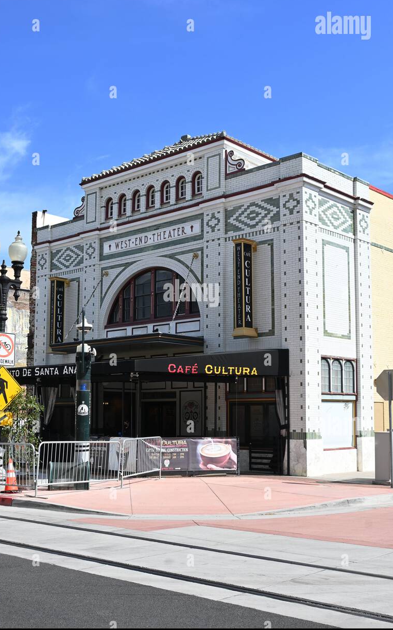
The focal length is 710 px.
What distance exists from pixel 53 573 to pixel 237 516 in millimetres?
6477

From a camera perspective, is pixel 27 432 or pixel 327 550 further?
pixel 27 432

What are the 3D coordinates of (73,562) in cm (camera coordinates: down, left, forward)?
(330, 164, 939)

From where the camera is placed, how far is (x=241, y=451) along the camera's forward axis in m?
24.8

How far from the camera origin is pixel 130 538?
11.6 meters

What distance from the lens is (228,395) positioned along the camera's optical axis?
84.3ft

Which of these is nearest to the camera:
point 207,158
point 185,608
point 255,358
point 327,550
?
point 185,608

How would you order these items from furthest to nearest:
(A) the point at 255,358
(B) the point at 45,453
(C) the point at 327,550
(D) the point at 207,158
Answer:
(D) the point at 207,158 → (A) the point at 255,358 → (B) the point at 45,453 → (C) the point at 327,550

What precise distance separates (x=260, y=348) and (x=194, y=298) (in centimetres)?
402

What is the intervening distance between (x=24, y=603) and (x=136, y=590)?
123 centimetres

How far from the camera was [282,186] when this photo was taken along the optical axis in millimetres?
24757

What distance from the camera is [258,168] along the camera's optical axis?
25.9m

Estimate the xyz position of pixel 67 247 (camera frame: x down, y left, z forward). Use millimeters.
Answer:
(-3192, 6115, 33433)

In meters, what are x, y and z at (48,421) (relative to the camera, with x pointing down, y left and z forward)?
(4.71, 6.55, 31.20)

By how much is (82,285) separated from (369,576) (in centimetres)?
2517

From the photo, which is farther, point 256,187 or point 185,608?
point 256,187

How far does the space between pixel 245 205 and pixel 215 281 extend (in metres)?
3.01

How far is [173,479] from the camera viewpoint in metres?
20.9

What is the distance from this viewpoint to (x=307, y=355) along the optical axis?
77.1 ft

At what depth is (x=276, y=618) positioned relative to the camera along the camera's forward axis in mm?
6641

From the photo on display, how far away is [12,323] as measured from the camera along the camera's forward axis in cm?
5411

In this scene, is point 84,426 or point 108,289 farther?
point 108,289
